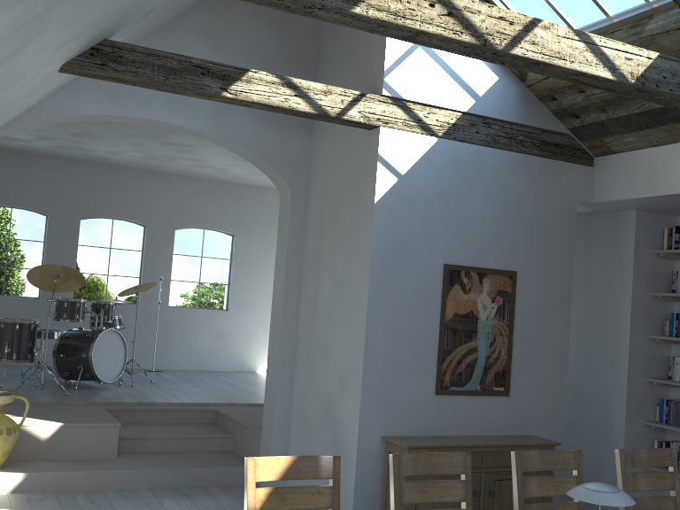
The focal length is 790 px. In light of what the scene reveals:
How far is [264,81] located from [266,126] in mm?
1357

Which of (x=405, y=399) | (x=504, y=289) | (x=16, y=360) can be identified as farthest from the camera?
(x=16, y=360)

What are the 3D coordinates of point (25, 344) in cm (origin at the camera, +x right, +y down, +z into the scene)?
(-350, 100, 871)

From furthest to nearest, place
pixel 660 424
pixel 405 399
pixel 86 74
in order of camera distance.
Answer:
pixel 660 424
pixel 405 399
pixel 86 74

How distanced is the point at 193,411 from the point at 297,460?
4.96 m

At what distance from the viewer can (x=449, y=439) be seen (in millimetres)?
6112

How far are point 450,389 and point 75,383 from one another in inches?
198

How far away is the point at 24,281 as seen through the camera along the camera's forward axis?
10980mm

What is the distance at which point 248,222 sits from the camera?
487 inches

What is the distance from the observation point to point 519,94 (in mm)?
6682

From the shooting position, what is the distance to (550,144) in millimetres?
6847

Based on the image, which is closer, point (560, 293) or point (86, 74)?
point (86, 74)

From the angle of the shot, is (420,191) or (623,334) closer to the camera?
(420,191)

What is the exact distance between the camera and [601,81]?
4.54m

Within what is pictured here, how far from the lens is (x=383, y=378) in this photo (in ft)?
19.8

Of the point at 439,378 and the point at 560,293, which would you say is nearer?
the point at 439,378

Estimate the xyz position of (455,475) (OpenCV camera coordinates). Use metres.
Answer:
(0.87, 1.66, 5.92)

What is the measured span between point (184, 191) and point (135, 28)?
638 cm

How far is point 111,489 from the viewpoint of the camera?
6596 millimetres

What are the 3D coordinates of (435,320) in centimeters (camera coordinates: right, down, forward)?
(76, 53, 626)

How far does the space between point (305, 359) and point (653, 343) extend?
10.7ft

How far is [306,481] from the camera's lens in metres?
6.65

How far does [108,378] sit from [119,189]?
341cm
